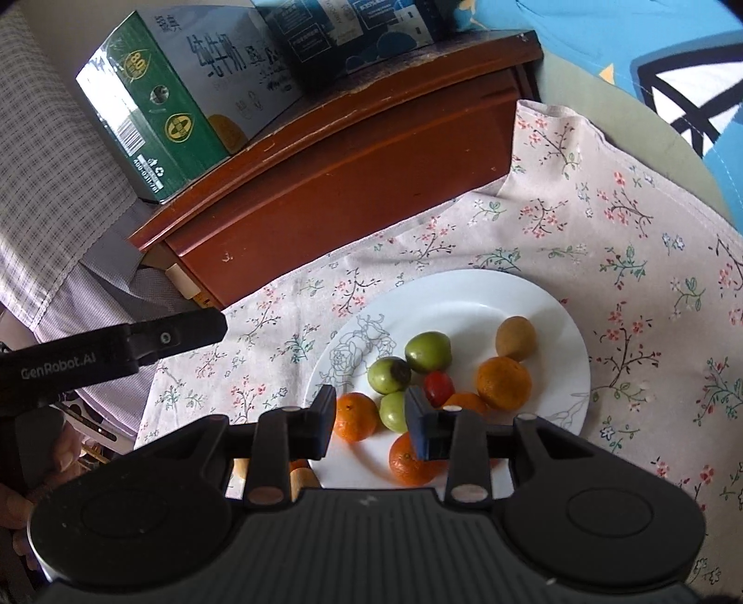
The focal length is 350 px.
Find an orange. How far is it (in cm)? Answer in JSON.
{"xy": [357, 416], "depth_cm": 22.0}
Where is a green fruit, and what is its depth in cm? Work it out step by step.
Pixel: (388, 374)
Endpoints: (368, 380), (409, 368)
Span in pixels = sqrt((409 - 368)^2 + (380 - 368)^2) = 43 px
Real span: about 2.9 cm
Distance from the camera = focal length * real span / span in pixels = 350 * 2.9 / 43 = 23.6 cm
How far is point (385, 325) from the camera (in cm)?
29.0
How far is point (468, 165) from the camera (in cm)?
32.7
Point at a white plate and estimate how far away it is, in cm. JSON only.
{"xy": [465, 305], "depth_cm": 26.7}
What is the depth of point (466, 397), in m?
0.188
